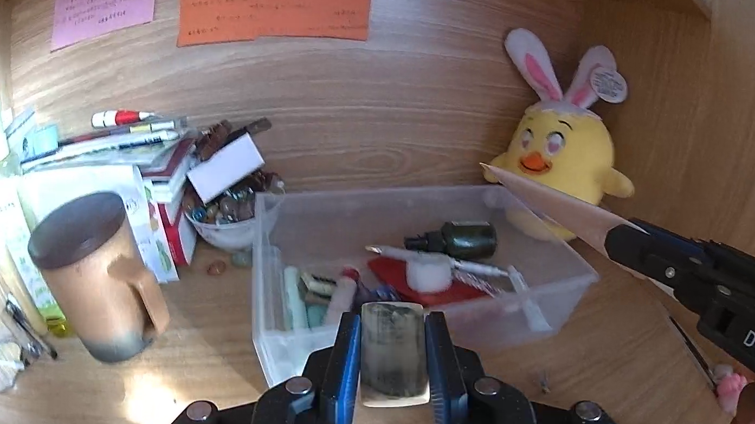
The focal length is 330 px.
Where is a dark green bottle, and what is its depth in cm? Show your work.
Position in the image: (468, 239)
Endpoints: (404, 242), (497, 242)
Apparent size = 497 - 404 = 93 px
Physical size ≈ 9.7 cm
Distance = focal length * physical size / apparent size = 330 * 9.7 / 93 = 34.4 cm
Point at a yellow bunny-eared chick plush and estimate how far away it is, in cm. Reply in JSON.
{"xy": [563, 155], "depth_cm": 33.5}
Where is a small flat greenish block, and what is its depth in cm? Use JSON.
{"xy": [393, 355], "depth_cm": 11.5}
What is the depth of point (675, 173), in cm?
28.7
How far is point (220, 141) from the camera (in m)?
0.26
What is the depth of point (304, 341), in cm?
16.4
